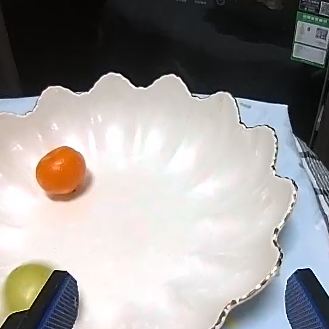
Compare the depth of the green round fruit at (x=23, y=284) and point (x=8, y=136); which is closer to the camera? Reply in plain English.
The green round fruit at (x=23, y=284) is closer.
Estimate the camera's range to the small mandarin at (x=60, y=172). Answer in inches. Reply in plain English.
12.1 inches from the camera.
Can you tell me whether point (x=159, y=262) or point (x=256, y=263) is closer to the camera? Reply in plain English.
That would be point (x=256, y=263).
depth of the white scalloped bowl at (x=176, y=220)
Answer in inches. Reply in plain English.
Close to 12.2 inches.
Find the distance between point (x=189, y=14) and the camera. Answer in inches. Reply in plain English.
About 18.3 inches.
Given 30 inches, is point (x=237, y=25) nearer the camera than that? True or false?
true
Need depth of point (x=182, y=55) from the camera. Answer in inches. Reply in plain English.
Estimated at 20.3 inches.
